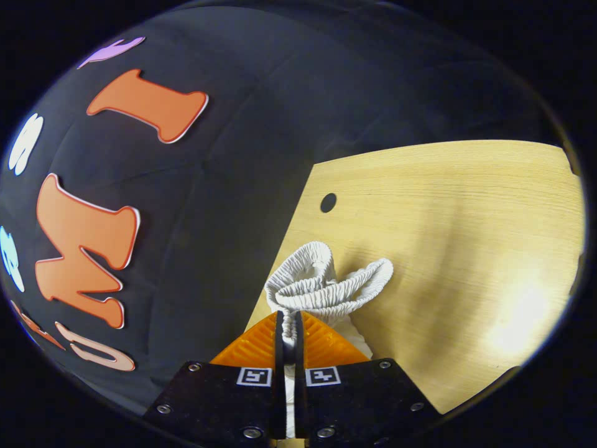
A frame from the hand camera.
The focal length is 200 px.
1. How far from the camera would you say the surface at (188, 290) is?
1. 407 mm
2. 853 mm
1
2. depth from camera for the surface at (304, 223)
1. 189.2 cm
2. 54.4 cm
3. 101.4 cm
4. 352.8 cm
2
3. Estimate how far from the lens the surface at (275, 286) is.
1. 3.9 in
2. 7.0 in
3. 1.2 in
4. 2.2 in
2
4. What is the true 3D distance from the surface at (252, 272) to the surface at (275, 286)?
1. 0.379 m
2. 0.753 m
1
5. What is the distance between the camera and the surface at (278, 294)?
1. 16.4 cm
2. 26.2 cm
1
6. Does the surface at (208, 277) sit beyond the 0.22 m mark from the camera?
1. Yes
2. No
1
